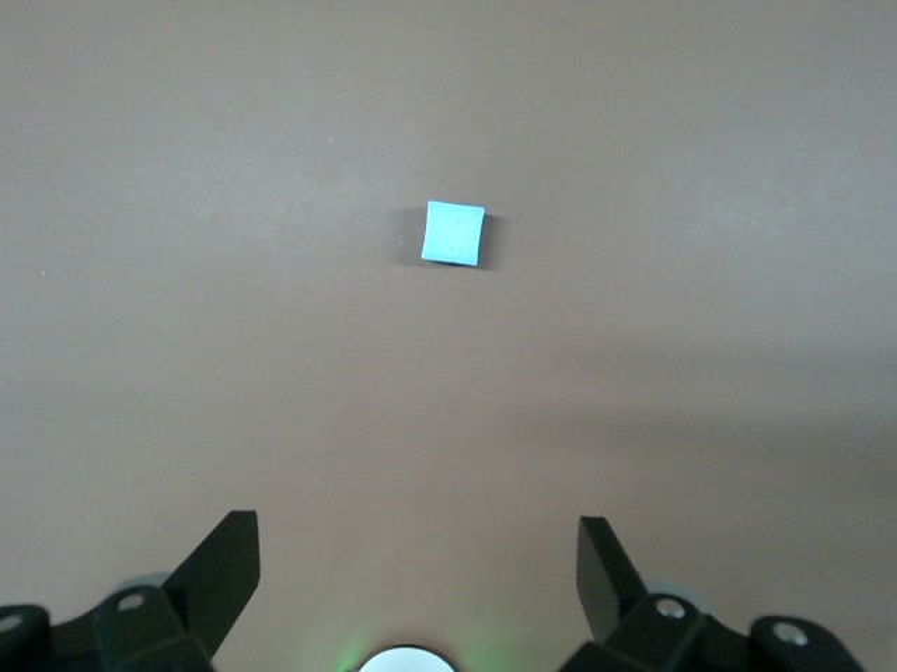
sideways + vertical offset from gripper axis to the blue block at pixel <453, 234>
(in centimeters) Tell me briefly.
You'd move 1.0cm to the right and 14.0cm up.
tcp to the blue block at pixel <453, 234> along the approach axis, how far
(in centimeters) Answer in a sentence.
In the pointing direction, the distance still to close between the jaws and the blue block at pixel <453, 234> is 42.7cm.
